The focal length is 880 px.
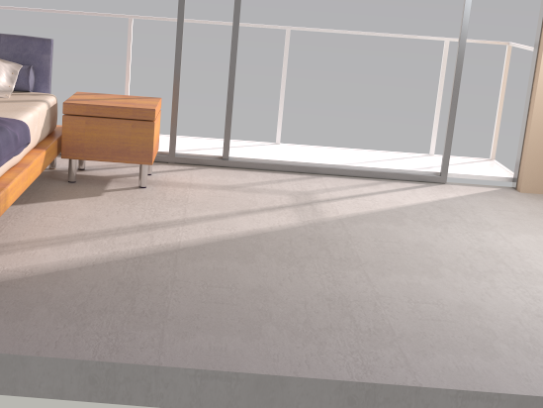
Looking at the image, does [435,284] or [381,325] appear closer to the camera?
[381,325]

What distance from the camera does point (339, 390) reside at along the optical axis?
341 cm

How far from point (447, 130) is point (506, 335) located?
3.11 m

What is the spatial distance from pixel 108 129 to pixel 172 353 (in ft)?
8.89

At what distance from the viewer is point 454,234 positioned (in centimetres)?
560

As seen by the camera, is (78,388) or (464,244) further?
(464,244)

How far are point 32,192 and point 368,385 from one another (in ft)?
10.0

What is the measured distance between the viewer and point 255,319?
12.8ft

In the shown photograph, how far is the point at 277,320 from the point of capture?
3.92m

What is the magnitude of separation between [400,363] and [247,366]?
24.9 inches

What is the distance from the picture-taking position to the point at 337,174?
22.8 feet

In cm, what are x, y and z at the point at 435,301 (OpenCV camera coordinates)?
(79, 47, 436)

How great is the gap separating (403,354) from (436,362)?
14 cm

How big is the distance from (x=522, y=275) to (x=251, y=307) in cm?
168

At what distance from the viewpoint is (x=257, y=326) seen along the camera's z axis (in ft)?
12.6

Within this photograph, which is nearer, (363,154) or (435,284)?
(435,284)

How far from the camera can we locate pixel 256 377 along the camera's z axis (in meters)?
3.38

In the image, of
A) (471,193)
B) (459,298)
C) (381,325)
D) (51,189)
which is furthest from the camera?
(471,193)

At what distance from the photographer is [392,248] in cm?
518

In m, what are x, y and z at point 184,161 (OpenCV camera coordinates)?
(-0.68, -0.33, 6.86)

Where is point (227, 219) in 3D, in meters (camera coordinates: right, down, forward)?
(-0.27, 0.10, 5.45)

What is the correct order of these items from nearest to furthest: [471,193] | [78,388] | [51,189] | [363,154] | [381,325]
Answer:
[78,388] → [381,325] → [51,189] → [471,193] → [363,154]

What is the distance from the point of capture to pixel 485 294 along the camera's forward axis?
4538 mm
